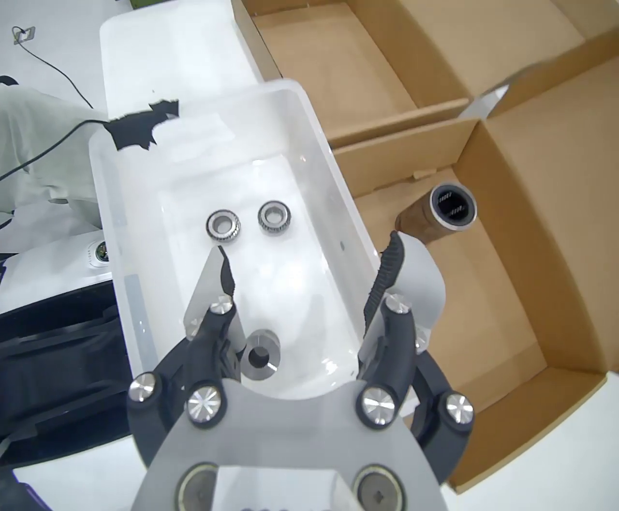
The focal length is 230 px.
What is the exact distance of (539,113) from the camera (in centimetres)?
22.5

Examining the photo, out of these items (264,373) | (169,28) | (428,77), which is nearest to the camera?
(264,373)

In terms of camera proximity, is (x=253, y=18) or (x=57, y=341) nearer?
(x=253, y=18)

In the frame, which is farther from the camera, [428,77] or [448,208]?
[428,77]

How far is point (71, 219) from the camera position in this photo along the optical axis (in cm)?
81.7

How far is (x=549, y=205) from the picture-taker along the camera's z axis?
0.223 meters

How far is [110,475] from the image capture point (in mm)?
369

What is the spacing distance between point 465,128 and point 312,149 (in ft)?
0.633

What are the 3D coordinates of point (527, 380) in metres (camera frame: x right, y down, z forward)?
(0.273, 0.166, 0.250)

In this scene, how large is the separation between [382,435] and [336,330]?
0.684ft

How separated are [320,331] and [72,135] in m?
0.533

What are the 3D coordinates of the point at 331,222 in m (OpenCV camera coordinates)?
(0.029, -0.022, 0.238)

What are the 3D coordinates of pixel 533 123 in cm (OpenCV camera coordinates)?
(25.3, -13.0, 22.8)

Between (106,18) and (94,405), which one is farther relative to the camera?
(106,18)

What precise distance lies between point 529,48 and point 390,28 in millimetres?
188

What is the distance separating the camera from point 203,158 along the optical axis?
0.264 metres

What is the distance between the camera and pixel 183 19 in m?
0.353

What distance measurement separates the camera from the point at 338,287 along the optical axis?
0.860ft

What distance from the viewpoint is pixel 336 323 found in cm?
25.5

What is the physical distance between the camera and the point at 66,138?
1.228 feet

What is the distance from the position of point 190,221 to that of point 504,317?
0.401 m

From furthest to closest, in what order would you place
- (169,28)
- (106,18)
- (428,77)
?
1. (106,18)
2. (169,28)
3. (428,77)

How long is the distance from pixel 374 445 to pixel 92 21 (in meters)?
1.930
